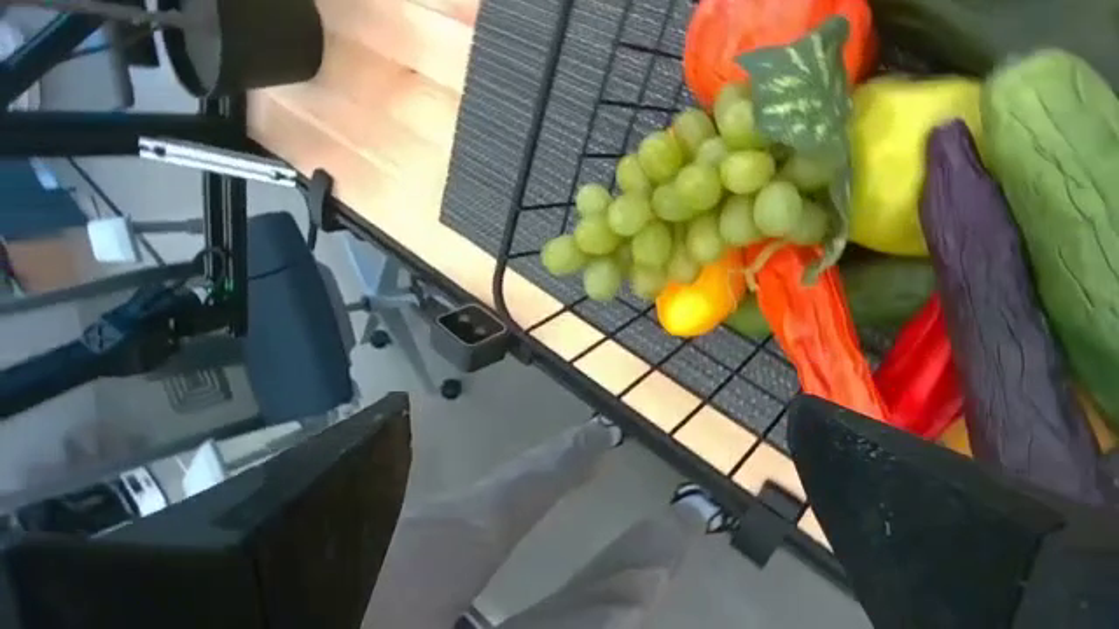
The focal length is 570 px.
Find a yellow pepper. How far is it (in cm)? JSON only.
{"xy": [903, 105], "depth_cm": 20.7}
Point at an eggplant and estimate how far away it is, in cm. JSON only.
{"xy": [1032, 437], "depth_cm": 17.7}
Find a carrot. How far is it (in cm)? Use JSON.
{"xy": [806, 311], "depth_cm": 23.1}
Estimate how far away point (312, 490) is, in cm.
6.8
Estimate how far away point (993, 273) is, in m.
0.183
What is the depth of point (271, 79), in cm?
50.6
